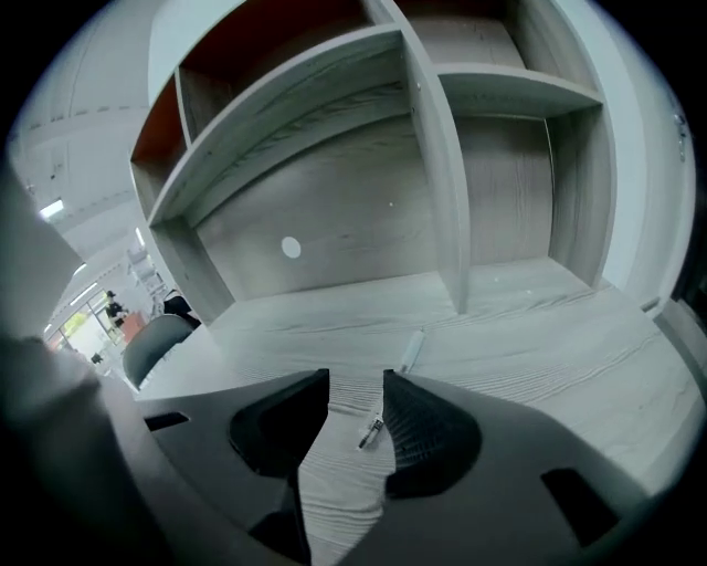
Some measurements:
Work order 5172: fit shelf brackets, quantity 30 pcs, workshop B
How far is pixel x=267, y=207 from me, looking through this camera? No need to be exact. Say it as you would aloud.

Thirty-one centimetres

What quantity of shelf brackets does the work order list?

30 pcs

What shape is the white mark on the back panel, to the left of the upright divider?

Round or oval

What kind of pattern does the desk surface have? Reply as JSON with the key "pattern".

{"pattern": "wood grain"}

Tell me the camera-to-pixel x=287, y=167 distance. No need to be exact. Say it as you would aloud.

Twenty-six centimetres

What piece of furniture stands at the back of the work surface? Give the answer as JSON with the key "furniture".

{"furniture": "shelving unit with open compartments"}

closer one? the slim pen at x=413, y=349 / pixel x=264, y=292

The slim pen at x=413, y=349

